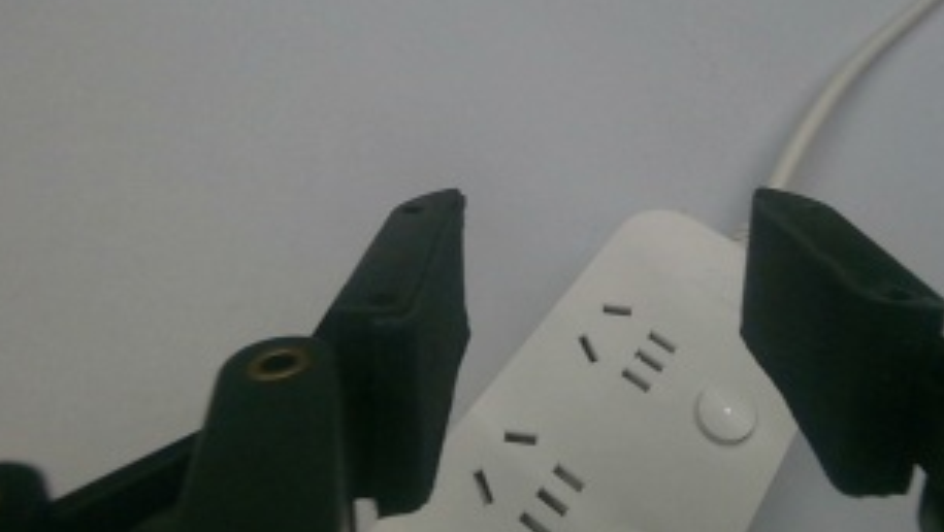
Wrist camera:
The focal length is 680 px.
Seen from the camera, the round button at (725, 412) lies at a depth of 6 in.
